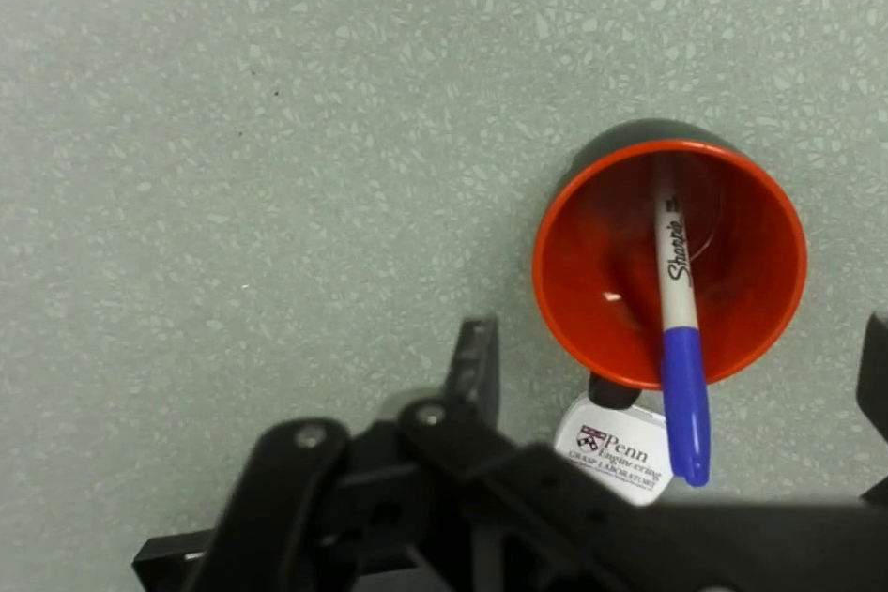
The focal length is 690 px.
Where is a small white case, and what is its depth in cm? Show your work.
Position in the image: (611, 451)
Opposite edges: (570, 407), (672, 476)
Size in pixels = √((672 - 570)² + (476 - 407)²) = 123 px
Actual size ≈ 6.3 cm
Depth = focal length × actual size / size in pixels = 690 × 6.3 / 123 = 35.3 cm
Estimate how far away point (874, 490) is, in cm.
34.4
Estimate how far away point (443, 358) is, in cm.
34.1
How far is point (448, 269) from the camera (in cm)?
32.4
